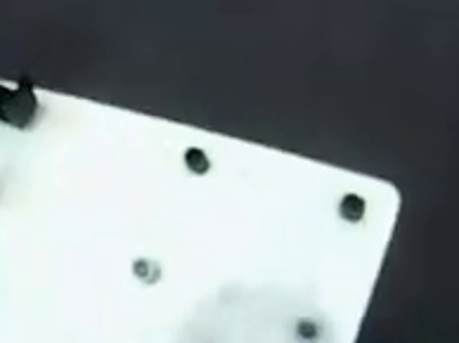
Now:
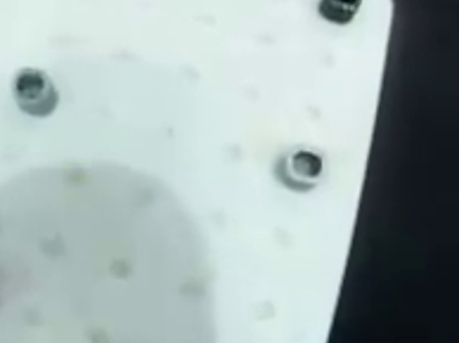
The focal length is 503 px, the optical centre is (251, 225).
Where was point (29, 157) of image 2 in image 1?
[141, 310]
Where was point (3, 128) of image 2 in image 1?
[125, 290]
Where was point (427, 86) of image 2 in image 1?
[418, 265]
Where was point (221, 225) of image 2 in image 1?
out of view
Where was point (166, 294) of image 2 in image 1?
out of view
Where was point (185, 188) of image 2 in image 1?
[233, 339]
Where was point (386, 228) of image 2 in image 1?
out of view
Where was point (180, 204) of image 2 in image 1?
out of view
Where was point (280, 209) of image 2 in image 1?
out of view
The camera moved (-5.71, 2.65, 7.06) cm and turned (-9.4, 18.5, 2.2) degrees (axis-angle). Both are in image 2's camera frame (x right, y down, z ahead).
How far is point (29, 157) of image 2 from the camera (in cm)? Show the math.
Match in image 1: (141, 310)
Lens distortion: too large to triangulate
Depth by eye ≈ 13.0 cm
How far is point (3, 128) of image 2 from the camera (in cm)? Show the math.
Match in image 1: (125, 290)
Lens distortion: too large to triangulate
Depth by eye ≈ 13.1 cm
